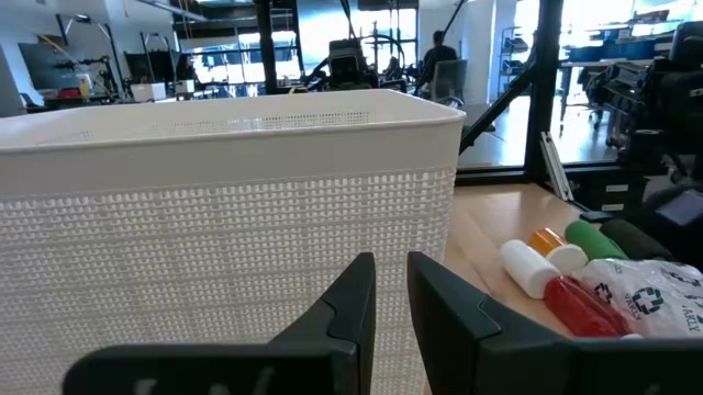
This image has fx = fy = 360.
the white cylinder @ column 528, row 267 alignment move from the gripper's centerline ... 177 millimetres right, 142 millimetres down
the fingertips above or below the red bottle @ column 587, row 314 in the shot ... above
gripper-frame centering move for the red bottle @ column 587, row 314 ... 199 millimetres right, 149 millimetres down
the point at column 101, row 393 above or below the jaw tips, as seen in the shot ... below
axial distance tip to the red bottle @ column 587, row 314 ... 168 millimetres
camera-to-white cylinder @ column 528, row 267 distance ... 381 millimetres
